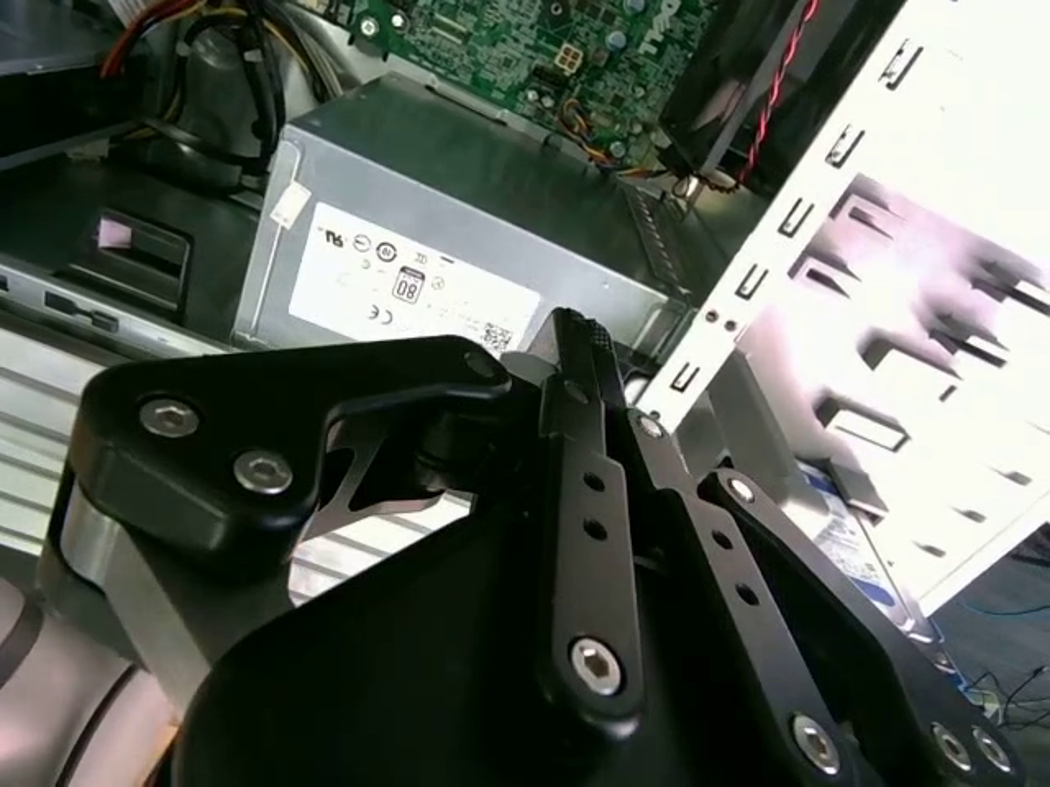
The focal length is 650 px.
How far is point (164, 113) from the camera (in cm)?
32.0
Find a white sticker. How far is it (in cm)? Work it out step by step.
Pixel: (292, 200)
Opposite edges: (277, 224), (303, 185)
Span in pixels = sqrt((303 - 277)**2 + (224 - 185)**2) = 47 px
True span ~ 1.5 cm
Distance = focal length * true span / span in pixels = 650 * 1.5 / 47 = 20.7 cm
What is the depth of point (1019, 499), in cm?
45.7
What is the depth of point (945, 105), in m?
0.323
